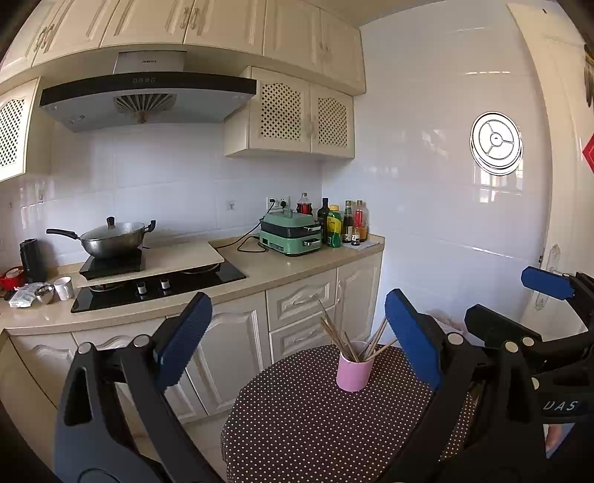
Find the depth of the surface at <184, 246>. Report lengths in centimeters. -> Its depth is about 103.7cm.
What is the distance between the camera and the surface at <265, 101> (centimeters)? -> That's 99.4cm.
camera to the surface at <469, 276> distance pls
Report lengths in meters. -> It's about 0.899m away.
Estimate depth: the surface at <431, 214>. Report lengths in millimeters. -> Depth: 1060mm.
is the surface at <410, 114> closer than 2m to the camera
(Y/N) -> Y
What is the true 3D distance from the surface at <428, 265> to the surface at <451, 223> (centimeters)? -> I get 26.6cm.
